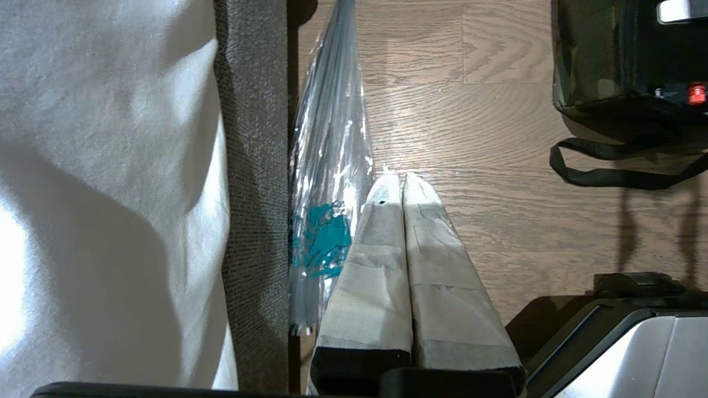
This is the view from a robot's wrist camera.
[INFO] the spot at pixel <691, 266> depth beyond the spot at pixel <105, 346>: 0.396 m
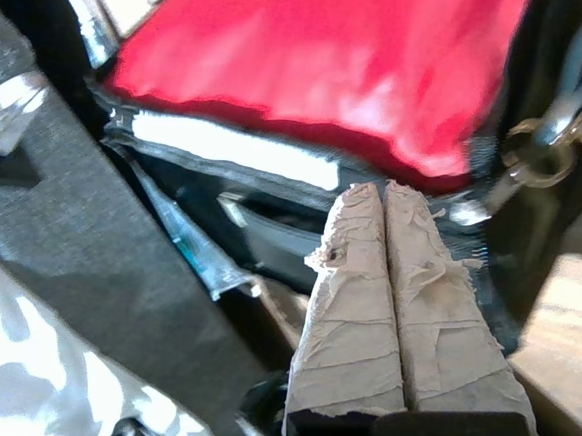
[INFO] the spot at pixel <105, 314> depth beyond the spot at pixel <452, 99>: 0.640 m
